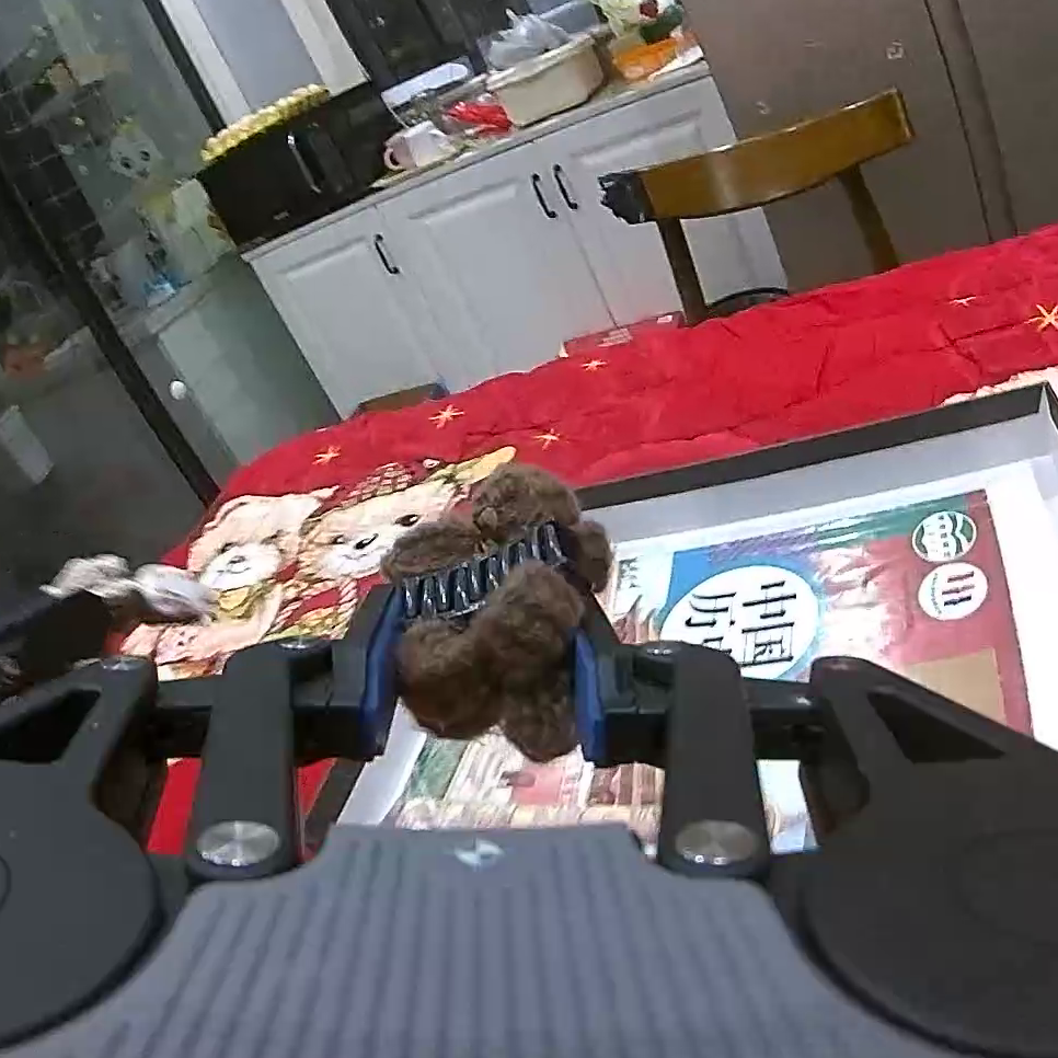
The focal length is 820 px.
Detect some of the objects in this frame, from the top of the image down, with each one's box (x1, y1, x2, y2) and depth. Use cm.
white cabinet: [539, 80, 784, 324]; 179.5 cm
black microwave oven: [200, 84, 400, 250]; 201.4 cm
wooden chair: [637, 89, 915, 323]; 107.2 cm
white mug: [384, 122, 452, 171]; 201.9 cm
white cabinet: [383, 152, 613, 387]; 201.4 cm
white cabinet: [252, 205, 442, 415]; 218.7 cm
colorful printed book: [383, 491, 1031, 850]; 30.2 cm

